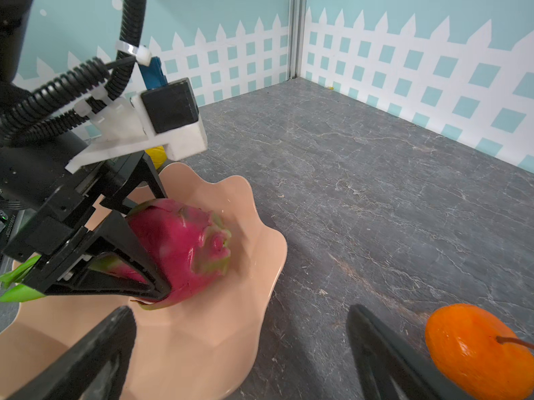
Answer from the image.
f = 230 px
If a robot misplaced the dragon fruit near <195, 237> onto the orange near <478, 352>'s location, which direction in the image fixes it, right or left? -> left
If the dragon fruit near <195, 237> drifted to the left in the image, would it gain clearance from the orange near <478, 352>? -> yes
